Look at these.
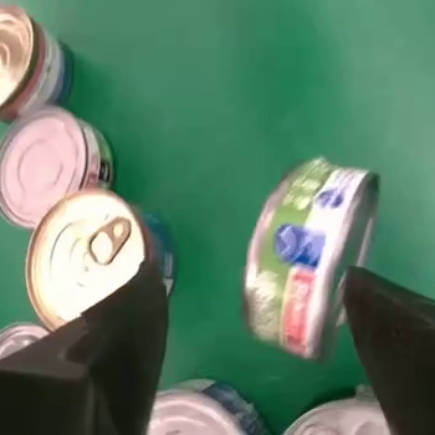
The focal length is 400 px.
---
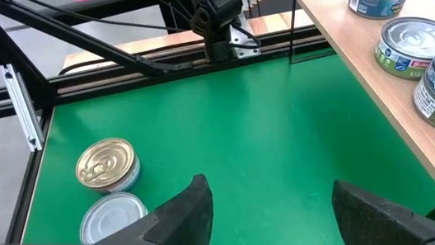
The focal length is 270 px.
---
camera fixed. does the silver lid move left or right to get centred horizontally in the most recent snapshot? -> right
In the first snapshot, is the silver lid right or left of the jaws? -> left
